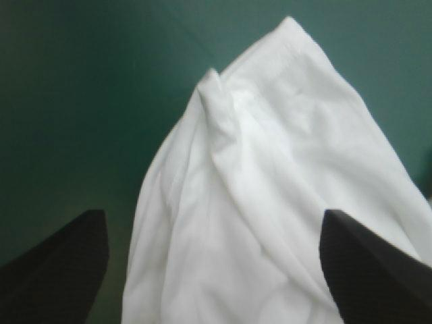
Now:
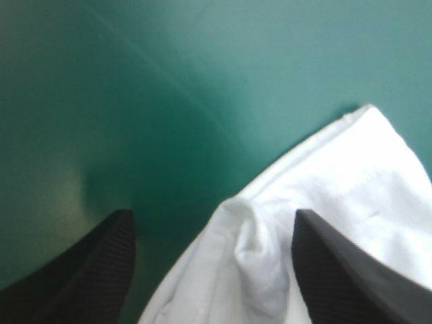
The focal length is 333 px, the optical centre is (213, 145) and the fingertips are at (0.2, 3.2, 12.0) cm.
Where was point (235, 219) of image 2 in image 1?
[204, 94]
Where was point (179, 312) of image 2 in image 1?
[172, 159]
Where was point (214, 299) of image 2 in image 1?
[193, 141]
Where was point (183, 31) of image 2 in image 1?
out of view
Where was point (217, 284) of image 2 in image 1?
[194, 133]
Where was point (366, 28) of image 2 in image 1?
out of view
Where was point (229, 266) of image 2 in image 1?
[202, 122]
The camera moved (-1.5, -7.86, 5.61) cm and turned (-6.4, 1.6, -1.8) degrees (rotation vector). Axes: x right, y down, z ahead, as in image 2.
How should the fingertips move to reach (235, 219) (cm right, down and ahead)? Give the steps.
Match in image 1: (204, 94)
Lens distortion: small
Corrected for the turn = (204, 94) rotated by (6.4, -1.6, 1.8) degrees = (197, 55)
Shift in y = 55 - 219 = -164 px
Pixels from centre = 55 - 145 = -90 px
Depth = (focal length × move down - pixels from centre × move ahead) / shift = (333 × (-7.86) - (-90) × 5.61) / (-164) = (-2617.38 - (-504.9)) / (-164) = -2112.48 / (-164) = 12.9 cm
Right of the camera = (x - centre x) × depth / focal length = (235 - 213) × 12.9 / 333 = 0.9 cm
Down from the camera = (y - centre y) × depth / focal length = (219 - 145) × 12.9 / 333 = 2.9 cm
From the fingertips = (right, down, depth) - fingertips = (0.9, 2.9, 12.9) - (0.2, 3.2, 12.0) = (0.7, -0.3, 0.9) cm
Between the fingers? maybe
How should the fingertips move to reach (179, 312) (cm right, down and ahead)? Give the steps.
Match in image 1: (172, 159)
Lens distortion: small
Corrected for the turn = (172, 159) rotated by (6.4, -1.6, 1.8) degrees = (163, 120)
Shift in y = 120 - 312 = -192 px
Pixels from centre = 120 - 145 = -25 px
Depth = (focal length × move down - pixels from centre × move ahead) / shift = (333 × (-7.86) - (-25) × 5.61) / (-192) = (-2617.38 - (-140.25)) / (-192) = -2477.13 / (-192) = 12.9 cm
Right of the camera = (x - centre x) × depth / focal length = (179 - 213) × 12.9 / 333 = -1.3 cm
Down from the camera = (y - centre y) × depth / focal length = (312 - 145) × 12.9 / 333 = 6.5 cm
From the fingertips = (right, down, depth) - fingertips = (-1.3, 6.5, 12.9) - (0.2, 3.2, 12.0) = (-1.5, 3.3, 0.9) cm
Between the fingers? no
